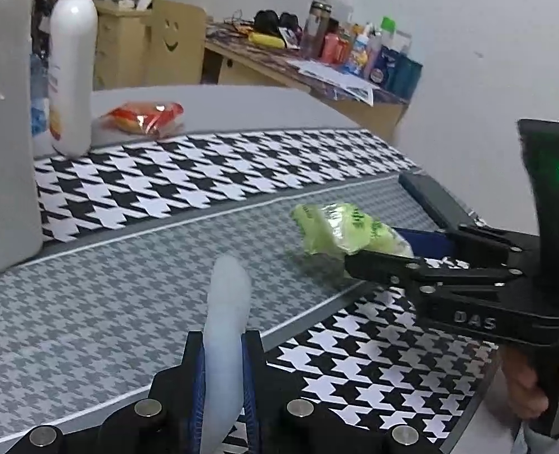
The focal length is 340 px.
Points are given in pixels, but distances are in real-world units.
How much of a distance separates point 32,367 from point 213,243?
0.472 ft

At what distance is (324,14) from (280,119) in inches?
33.72

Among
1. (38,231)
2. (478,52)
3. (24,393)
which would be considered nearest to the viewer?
(24,393)

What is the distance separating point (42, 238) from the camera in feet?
0.612

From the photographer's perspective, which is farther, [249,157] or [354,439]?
[249,157]

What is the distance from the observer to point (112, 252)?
200 mm

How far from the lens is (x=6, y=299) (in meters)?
0.145

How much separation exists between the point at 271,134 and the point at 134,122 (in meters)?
0.170

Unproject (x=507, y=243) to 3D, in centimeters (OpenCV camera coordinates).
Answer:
(16.4, 0.8, 20.6)

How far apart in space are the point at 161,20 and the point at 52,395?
1252 mm

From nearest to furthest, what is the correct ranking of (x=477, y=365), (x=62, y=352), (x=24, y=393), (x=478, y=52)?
(x=24, y=393)
(x=62, y=352)
(x=477, y=365)
(x=478, y=52)

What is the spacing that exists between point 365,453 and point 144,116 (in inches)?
13.34

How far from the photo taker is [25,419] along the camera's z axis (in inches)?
4.11

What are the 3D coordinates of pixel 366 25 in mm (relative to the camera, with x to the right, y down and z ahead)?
(348, -738, 1089)

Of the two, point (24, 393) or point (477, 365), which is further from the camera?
point (477, 365)

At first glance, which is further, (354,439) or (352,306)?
(352,306)

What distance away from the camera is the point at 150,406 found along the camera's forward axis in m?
0.073

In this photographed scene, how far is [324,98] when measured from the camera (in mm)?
724

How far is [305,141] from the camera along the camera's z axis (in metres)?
0.438

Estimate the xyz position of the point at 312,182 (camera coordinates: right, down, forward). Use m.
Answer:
(0.034, -0.046, 0.352)

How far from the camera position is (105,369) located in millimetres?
141

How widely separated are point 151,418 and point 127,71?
183.5 cm

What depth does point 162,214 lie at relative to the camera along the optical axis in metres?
0.243
